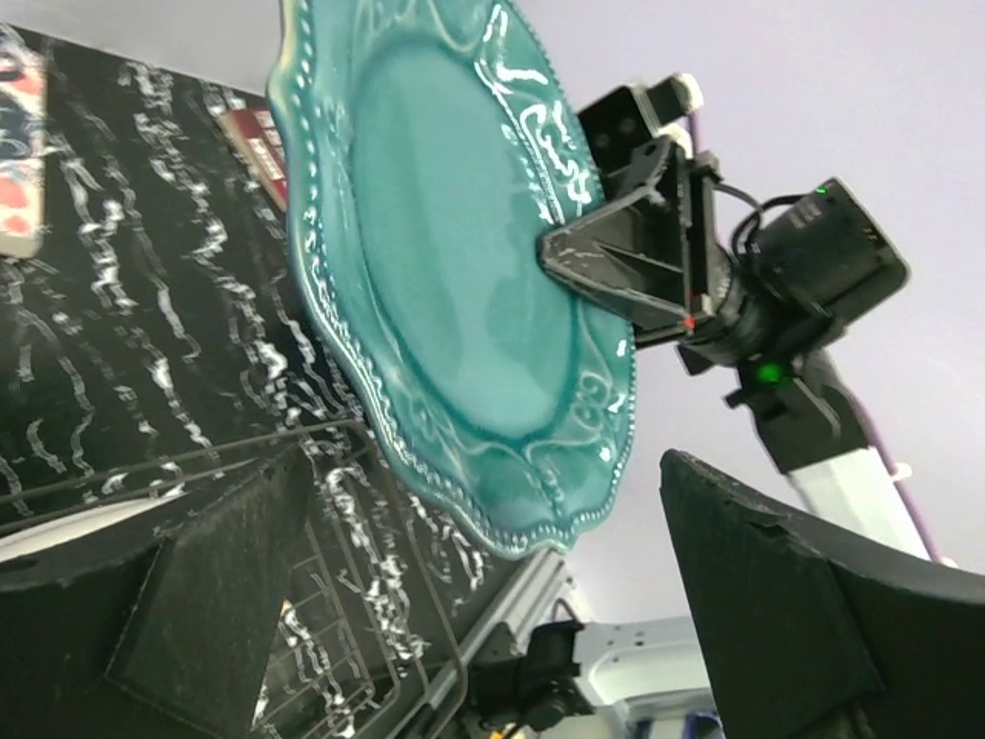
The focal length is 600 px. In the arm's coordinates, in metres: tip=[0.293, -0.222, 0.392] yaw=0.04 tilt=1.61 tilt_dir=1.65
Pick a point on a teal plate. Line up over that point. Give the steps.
Teal plate: pixel (436, 147)
Spot straight below the gripper: (456, 466)
Error right in the image ≈ -0.035 m
Error up in the image ≈ 0.101 m
Image right, in the arm's axes = (cos(yaw), sin(yaw)) = (cos(0.04), sin(0.04)) = (0.999, 0.040)
Image up, in the arm's axes = (-sin(yaw), cos(yaw)) = (-0.040, 0.999)
Move = error right × image right + error up × image up = -0.035 × (0.999, 0.040) + 0.101 × (-0.040, 0.999) = (-0.039, 0.099) m
Target = tip + move = (0.293, -0.222) + (-0.039, 0.099) = (0.254, -0.123) m
Distance to move = √((-0.039)² + 0.099²) = 0.106 m
Lined up to begin with (within 0.02 m)? 0.106 ≥ 0.02, so no
